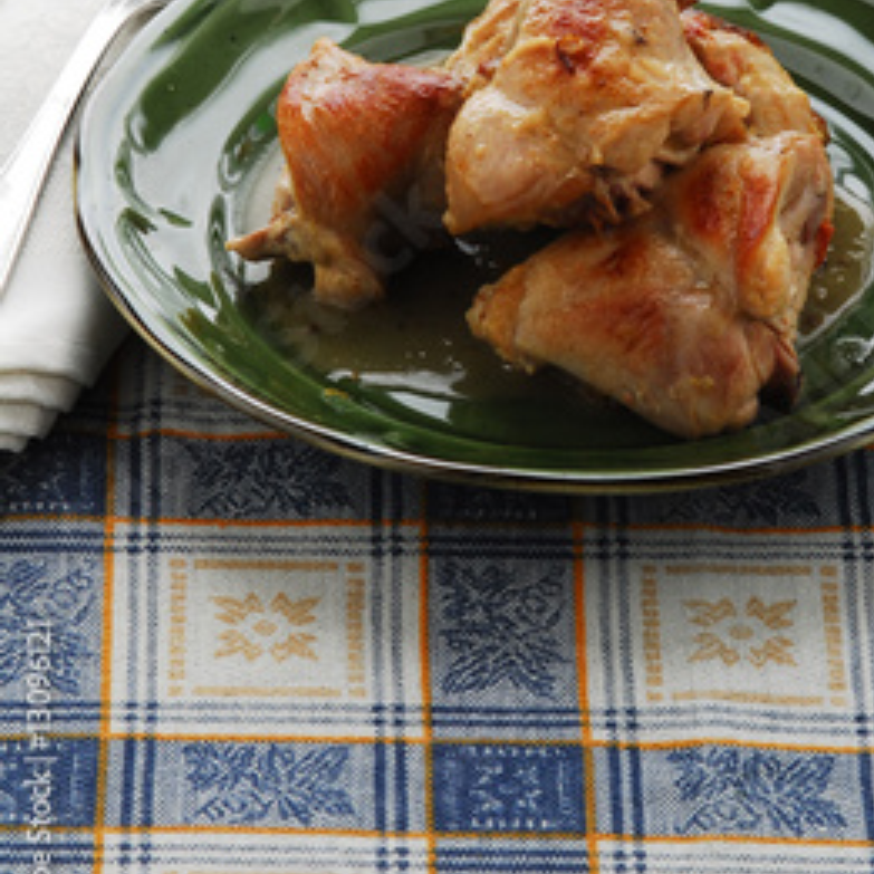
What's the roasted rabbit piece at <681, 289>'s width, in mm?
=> approx. 59 millimetres
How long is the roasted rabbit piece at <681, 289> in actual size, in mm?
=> approx. 88 millimetres
